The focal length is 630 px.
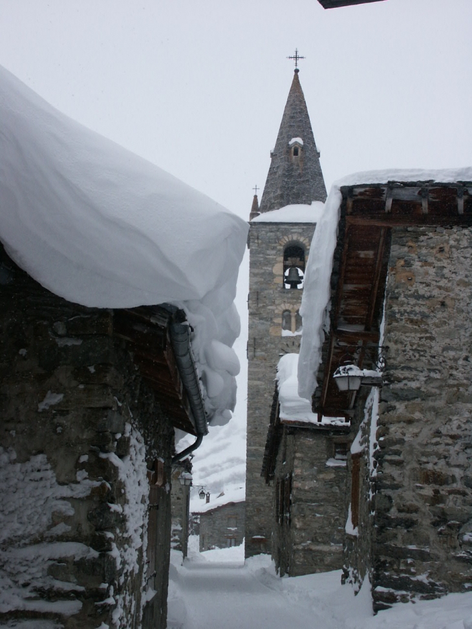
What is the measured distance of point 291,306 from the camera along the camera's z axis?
79.9 ft

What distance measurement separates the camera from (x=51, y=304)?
4.03 m

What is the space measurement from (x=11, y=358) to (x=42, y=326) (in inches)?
10.7

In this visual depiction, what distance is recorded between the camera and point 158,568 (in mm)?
6559

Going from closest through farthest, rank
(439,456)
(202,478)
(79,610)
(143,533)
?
1. (79,610)
2. (143,533)
3. (439,456)
4. (202,478)

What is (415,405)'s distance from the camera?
6453mm

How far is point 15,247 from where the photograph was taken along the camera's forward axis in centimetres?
338

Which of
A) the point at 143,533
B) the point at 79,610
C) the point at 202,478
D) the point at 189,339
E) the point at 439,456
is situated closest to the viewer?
the point at 79,610

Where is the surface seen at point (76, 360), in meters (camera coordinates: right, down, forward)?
(-1.00, 0.29, 3.96)

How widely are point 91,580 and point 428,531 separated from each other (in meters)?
3.70

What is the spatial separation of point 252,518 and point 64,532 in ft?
61.1

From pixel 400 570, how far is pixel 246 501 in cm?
1633

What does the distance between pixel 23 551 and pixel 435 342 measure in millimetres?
4509

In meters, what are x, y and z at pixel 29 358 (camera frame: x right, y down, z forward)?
(-1.30, 0.28, 3.97)

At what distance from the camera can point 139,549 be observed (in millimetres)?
4969

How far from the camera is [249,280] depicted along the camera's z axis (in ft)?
81.4

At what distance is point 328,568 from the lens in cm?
1120

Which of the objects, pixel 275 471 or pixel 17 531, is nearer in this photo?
pixel 17 531

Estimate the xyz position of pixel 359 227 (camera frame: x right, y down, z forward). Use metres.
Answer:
(1.32, -0.93, 6.73)

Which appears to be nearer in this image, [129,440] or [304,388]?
[129,440]

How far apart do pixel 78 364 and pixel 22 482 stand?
30.6 inches

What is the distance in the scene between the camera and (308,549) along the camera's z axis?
37.1 feet
